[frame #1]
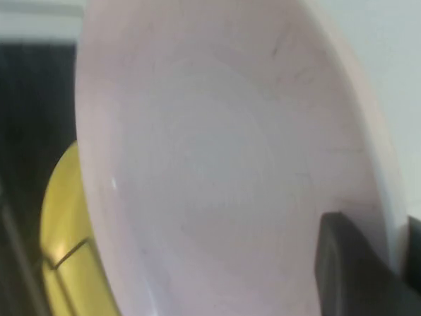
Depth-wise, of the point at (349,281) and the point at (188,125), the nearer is the point at (349,281).
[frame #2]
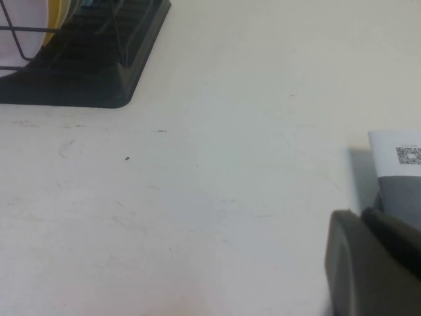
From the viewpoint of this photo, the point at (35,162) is 34.3 centimeters away.
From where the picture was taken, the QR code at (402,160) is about 29.7 centimeters away.
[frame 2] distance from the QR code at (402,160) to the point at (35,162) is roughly 29.6 centimeters
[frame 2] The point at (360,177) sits 31.8 centimeters from the camera.
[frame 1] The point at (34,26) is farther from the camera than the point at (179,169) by 29.8 centimeters.
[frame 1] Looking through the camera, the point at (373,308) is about 6.9 centimeters away.
